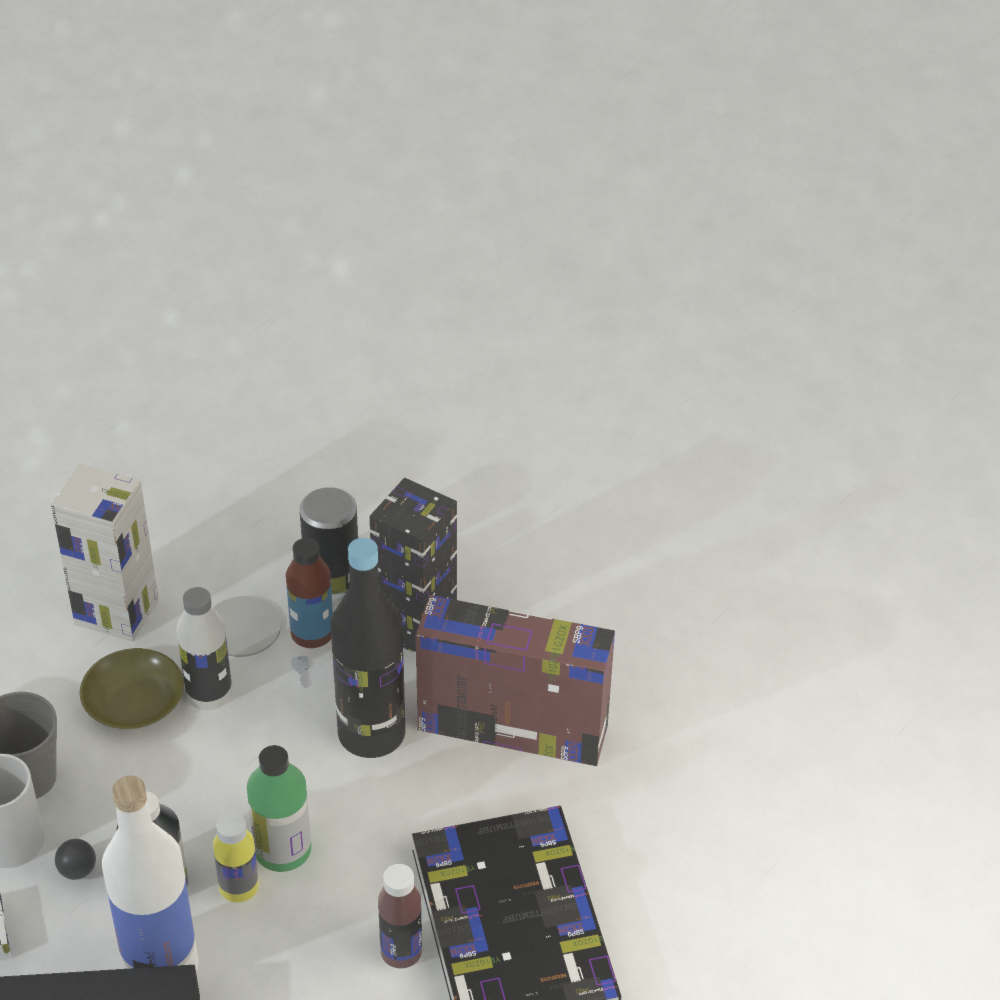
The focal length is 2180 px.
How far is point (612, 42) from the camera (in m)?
3.373
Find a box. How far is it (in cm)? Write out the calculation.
Position in the image: (513, 679)
Edges: (416, 662), (609, 699)
Span in the image = √((609 − 416)² + (699 − 662)²) = 197 px
Actual span ≈ 21.1 cm
Depth = focal length × actual span / span in the image = 2180 × 21.1 / 197 = 233.5 cm
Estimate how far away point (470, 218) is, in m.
3.069
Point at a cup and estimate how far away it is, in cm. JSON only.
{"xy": [30, 736], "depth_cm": 238.3}
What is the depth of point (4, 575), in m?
2.590
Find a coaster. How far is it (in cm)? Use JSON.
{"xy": [249, 625], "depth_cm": 253.6}
